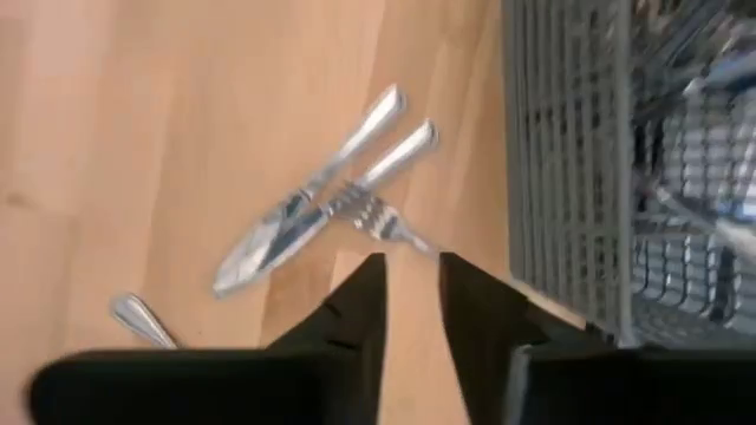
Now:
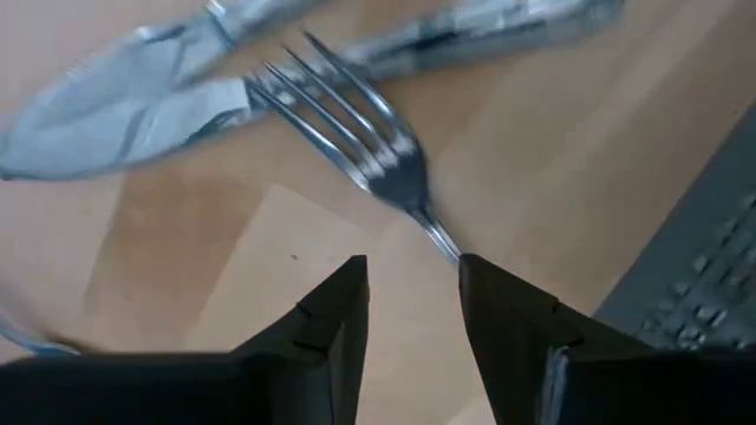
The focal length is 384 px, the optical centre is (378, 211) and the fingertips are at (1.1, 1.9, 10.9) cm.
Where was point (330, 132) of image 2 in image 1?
[358, 218]
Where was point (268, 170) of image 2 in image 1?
[335, 246]
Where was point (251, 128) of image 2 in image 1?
[324, 230]
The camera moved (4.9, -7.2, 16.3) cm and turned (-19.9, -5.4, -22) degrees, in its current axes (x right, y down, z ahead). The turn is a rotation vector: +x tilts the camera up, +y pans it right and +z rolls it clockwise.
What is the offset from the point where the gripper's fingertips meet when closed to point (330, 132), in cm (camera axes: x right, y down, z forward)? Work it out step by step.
Match in image 1: (358, 218)
Lens distortion: small
Corrected for the turn = (358, 218) rotated by (19.9, 5.4, 22) degrees = (419, 82)
Disparity in x = 419 - 330 = 89 px
Pixels from centre = 419 - 378 = 41 px
Depth = (focal length × move right - pixels from centre × move ahead) / disparity = (384 × 4.9 - 41 × 16.3) / 89 = (1881.6 - 668.3) / 89 = 1213.3 / 89 = 13.6 cm
Right of the camera = (x - centre x) × depth / focal length = (330 - 378) × 13.6 / 384 = -1.7 cm
Down from the camera = (y - centre y) × depth / focal length = (132 - 211) × 13.6 / 384 = -2.8 cm
Offset = (right, down, depth) - fingertips = (-1.7, -2.8, 13.6) - (1.1, 1.9, 10.9) = (-2.8, -4.7, 2.7) cm
Is that point where the fingertips would close? no
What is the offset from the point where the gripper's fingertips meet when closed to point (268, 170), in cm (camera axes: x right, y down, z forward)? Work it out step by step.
Match in image 1: (335, 246)
Lens distortion: small
Corrected for the turn = (335, 246) rotated by (19.9, 5.4, 22) degrees = (386, 101)
Disparity in x = 386 - 268 = 118 px
Pixels from centre = 386 - 378 = 8 px
Depth = (focal length × move right - pixels from centre × move ahead) / disparity = (384 × 4.9 - 8 × 16.3) / 118 = (1881.6 - 130.4) / 118 = 1751.2 / 118 = 14.8 cm
Right of the camera = (x - centre x) × depth / focal length = (268 - 378) × 14.8 / 384 = -4.2 cm
Down from the camera = (y - centre y) × depth / focal length = (170 - 211) × 14.8 / 384 = -1.6 cm
Offset = (right, down, depth) - fingertips = (-4.2, -1.6, 14.8) - (1.1, 1.9, 10.9) = (-5.3, -3.5, 3.9) cm
Is that point where the fingertips would close? no
